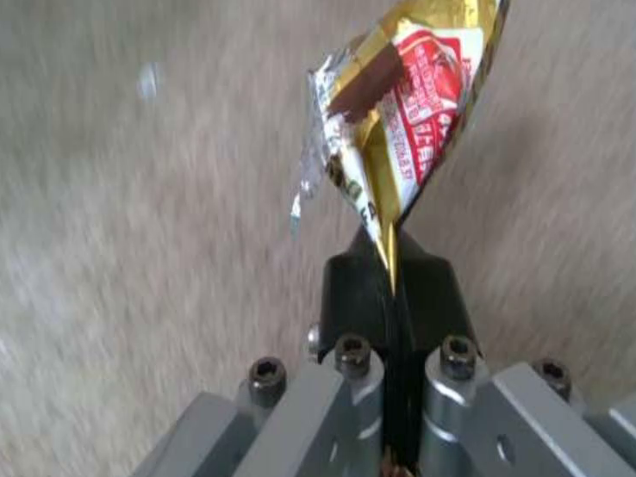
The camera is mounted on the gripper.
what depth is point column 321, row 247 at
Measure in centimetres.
Roughly 22.0 cm.
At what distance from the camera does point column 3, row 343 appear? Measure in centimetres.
Roughly 24.1 cm from the viewpoint.
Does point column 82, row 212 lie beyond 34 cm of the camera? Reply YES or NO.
NO.
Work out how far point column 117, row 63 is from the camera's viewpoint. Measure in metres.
Roughly 0.264 m from the viewpoint.
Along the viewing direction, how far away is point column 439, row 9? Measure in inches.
About 4.6 in from the camera.
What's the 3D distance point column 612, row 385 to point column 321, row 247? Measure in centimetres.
Straight line: 14.7 cm.
